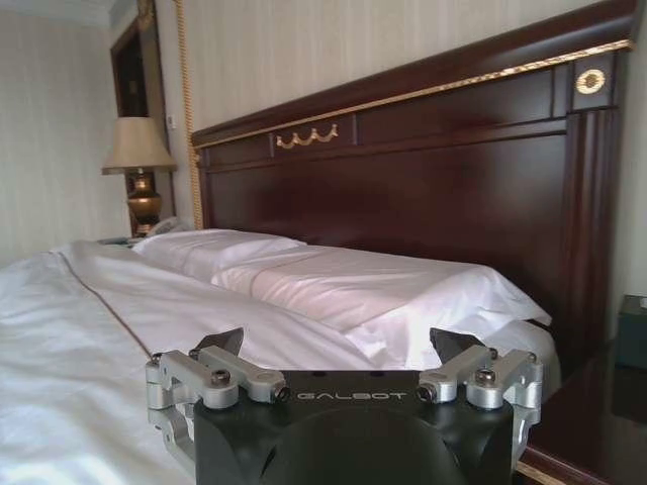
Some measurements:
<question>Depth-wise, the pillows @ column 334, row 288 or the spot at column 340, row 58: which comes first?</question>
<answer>The pillows @ column 334, row 288.</answer>
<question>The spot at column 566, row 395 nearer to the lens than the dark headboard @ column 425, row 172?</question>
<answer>Yes.</answer>
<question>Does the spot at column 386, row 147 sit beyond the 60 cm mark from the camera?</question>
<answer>Yes.</answer>
